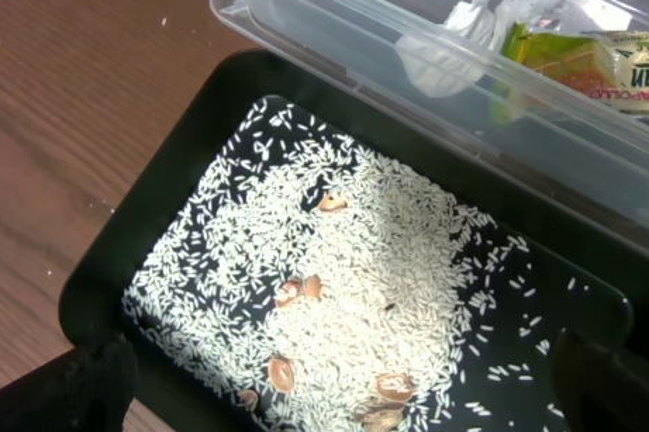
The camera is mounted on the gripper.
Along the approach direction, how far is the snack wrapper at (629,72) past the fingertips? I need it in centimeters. 18.3cm
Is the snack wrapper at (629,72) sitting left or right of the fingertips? Right
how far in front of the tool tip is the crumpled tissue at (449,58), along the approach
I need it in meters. 0.124m
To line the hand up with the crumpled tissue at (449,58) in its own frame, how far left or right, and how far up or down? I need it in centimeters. Right by 4.7cm / up by 3.9cm
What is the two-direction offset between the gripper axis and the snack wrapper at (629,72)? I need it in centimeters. Right by 16.1cm / up by 2.2cm
